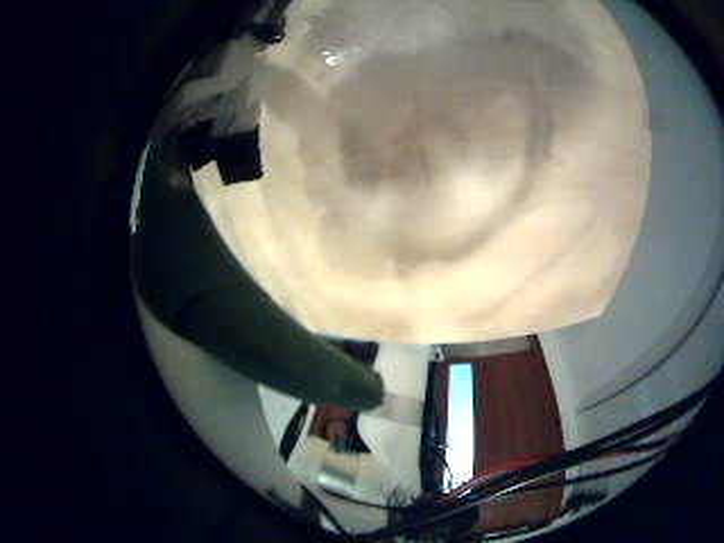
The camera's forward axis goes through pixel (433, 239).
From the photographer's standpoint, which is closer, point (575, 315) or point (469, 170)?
point (469, 170)

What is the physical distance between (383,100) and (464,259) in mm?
116

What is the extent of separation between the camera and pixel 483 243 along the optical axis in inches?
4.87

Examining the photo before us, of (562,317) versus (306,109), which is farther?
(562,317)

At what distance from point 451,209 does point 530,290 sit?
12.0cm

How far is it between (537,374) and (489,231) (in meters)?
1.420

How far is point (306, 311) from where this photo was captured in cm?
17.5

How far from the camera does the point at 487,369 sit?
1.078 metres

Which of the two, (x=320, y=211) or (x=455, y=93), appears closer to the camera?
(x=455, y=93)

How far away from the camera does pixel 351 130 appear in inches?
3.01

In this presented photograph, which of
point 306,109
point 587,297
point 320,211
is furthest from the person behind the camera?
point 587,297

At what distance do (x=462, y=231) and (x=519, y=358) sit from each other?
4.791 feet

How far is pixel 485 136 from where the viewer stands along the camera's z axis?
3.05 inches

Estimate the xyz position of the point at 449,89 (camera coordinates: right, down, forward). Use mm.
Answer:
(7, -73, 66)

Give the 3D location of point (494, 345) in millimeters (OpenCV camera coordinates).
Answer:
(490, 882, 1229)

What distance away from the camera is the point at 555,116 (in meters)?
0.065

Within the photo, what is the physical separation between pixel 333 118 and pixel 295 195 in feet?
0.199

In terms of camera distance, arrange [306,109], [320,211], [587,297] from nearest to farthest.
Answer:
1. [306,109]
2. [320,211]
3. [587,297]

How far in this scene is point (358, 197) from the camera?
98 millimetres

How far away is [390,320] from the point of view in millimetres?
177

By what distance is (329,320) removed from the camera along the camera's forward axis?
0.178 m

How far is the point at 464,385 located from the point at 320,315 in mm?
1369

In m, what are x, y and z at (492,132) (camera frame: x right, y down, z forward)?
(0.029, -0.055, 0.076)
